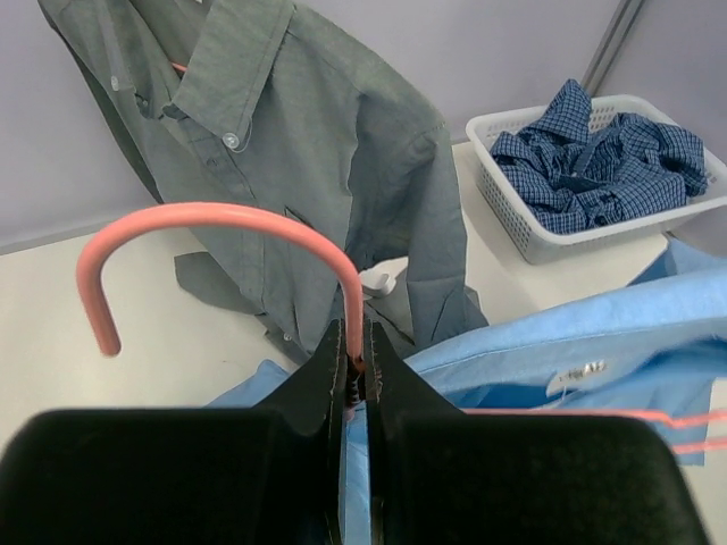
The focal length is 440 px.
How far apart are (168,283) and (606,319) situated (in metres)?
0.570

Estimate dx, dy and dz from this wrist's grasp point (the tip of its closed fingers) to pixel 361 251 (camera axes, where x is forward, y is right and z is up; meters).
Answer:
(0.276, -0.001, 0.043)

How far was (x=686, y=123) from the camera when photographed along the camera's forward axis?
28.02 inches

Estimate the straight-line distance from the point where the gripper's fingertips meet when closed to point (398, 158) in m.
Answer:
0.193

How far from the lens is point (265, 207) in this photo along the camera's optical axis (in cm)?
41.9

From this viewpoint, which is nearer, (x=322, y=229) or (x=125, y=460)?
(x=125, y=460)

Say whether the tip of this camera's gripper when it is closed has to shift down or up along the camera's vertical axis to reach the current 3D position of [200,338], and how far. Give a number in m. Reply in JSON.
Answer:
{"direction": "down", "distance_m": 0.060}

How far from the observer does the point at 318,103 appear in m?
0.298

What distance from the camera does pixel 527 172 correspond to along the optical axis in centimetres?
65.5

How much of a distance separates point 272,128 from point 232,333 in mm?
323

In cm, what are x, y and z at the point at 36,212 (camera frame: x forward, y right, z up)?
(62.3, -46.7, 9.1)

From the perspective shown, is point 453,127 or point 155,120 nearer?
point 155,120

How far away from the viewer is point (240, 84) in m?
0.293

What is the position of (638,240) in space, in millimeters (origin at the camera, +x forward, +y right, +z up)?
(696, 434, 58)

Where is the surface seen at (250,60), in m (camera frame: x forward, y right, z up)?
(0.284, -0.074, 0.140)

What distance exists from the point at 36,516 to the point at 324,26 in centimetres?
29.4

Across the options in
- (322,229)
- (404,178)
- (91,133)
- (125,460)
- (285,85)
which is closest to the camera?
(125,460)

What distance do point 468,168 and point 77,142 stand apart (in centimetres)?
59.3

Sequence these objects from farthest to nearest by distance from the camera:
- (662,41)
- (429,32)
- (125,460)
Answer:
(662,41) → (429,32) → (125,460)

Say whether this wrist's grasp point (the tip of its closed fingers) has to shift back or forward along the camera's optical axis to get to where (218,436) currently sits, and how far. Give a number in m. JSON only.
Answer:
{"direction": "back", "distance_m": 0.111}

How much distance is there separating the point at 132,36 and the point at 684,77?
2.566ft

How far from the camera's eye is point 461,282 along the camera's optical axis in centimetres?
37.2

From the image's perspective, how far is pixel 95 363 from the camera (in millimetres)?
539

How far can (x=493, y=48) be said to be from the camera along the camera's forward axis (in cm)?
70.8

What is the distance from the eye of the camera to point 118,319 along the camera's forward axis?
576 millimetres

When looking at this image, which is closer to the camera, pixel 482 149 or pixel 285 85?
pixel 285 85

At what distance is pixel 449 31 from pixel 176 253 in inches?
20.41
